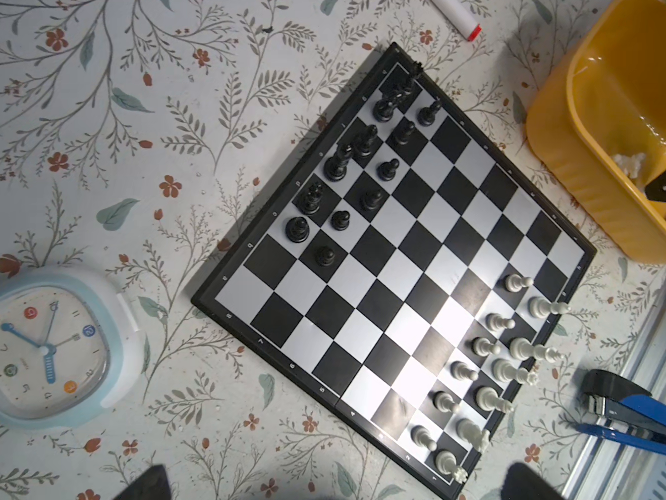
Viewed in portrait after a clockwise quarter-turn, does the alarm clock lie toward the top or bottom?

top

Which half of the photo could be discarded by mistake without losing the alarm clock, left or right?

right

